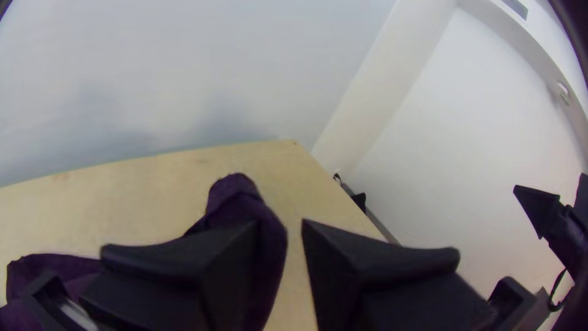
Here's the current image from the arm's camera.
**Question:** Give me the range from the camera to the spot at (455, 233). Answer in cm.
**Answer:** 122.2

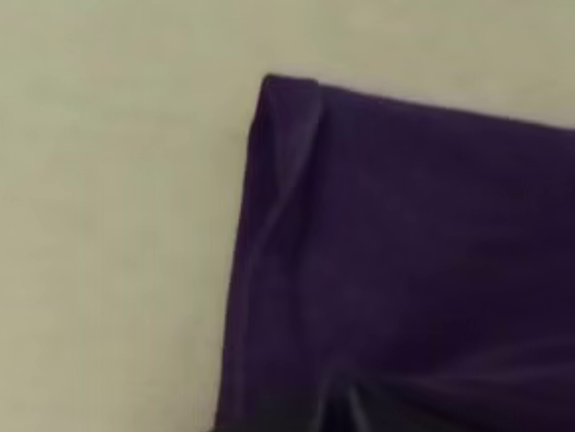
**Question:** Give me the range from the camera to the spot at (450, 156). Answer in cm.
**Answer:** 22.9

